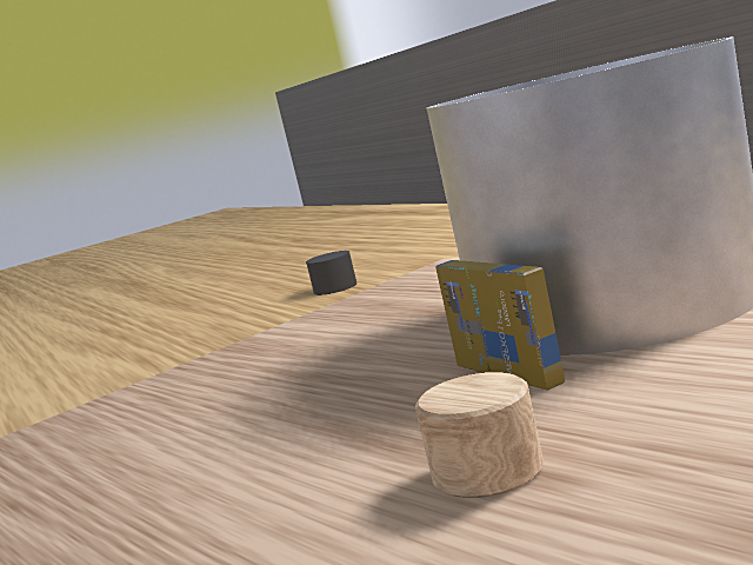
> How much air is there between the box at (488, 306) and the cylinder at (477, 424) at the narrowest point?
54 mm
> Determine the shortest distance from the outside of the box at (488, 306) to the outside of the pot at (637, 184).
15 mm
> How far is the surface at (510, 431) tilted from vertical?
0 degrees
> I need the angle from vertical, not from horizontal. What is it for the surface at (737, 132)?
0 degrees
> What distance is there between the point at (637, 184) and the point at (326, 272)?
334 mm
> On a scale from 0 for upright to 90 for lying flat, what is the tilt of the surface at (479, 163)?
0 degrees
